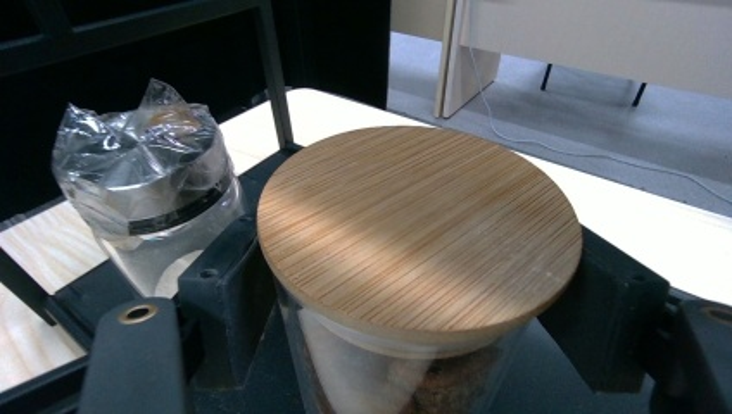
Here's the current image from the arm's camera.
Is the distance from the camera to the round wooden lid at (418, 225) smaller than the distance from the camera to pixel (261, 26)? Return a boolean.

True

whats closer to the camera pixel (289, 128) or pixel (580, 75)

Pretty sure it's pixel (289, 128).

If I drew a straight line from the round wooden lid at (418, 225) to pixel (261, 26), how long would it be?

Approximately 24.4 cm.

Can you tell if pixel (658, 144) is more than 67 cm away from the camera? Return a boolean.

True

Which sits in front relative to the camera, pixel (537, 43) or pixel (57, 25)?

Pixel (57, 25) sits closer.

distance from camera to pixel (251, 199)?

Pixel (251, 199) sits about 27.7 cm away.

